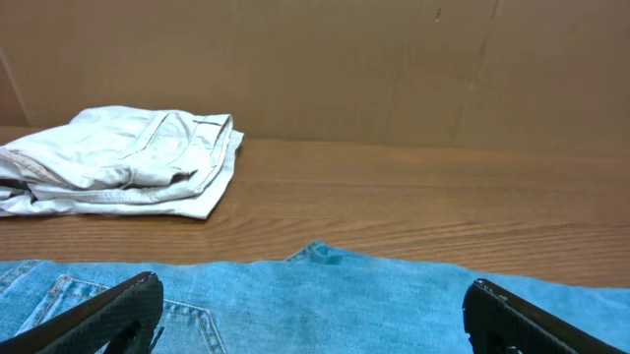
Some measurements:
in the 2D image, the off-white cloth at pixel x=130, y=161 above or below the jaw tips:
above
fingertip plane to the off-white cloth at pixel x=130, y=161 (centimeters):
30.7
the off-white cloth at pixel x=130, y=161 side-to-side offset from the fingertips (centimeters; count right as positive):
-24.0
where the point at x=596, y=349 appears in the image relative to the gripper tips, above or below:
below
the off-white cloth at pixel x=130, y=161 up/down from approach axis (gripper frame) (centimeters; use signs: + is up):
-9.0
